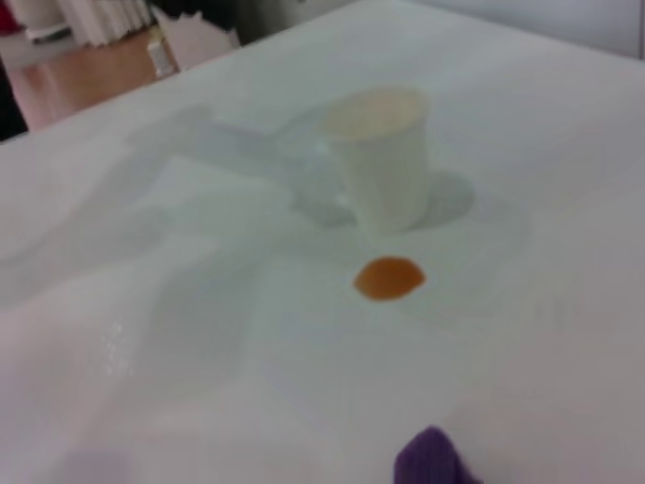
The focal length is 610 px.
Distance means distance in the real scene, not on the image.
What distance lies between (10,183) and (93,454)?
40.4cm

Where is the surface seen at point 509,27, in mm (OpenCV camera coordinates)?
(191, -229, 653)

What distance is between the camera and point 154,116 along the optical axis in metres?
0.69

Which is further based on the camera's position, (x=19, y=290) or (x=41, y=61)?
(x=41, y=61)

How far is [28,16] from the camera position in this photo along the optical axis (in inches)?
96.20

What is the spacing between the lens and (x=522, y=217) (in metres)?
0.40

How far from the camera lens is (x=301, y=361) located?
1.137 feet

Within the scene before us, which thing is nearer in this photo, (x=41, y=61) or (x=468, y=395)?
(x=468, y=395)

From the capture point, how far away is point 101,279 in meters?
0.46

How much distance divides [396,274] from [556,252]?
0.10 metres

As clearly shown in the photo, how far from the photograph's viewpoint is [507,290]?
35.1 cm

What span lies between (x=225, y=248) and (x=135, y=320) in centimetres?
8.2

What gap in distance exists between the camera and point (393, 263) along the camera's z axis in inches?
15.30

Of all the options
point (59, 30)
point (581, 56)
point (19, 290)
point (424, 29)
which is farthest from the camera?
point (59, 30)

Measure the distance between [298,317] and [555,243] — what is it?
0.534ft

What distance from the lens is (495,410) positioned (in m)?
0.29

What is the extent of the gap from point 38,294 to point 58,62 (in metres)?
2.43

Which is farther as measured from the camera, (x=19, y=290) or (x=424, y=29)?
(x=424, y=29)

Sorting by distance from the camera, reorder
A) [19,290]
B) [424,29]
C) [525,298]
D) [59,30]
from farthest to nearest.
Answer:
[59,30] > [424,29] > [19,290] > [525,298]

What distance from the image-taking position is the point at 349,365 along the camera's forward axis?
1.103ft

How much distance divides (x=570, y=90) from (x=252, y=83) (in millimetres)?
352

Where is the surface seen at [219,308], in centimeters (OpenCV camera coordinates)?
(-7.2, 4.2, 40.1)

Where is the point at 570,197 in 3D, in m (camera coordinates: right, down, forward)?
(0.159, -0.031, 0.404)
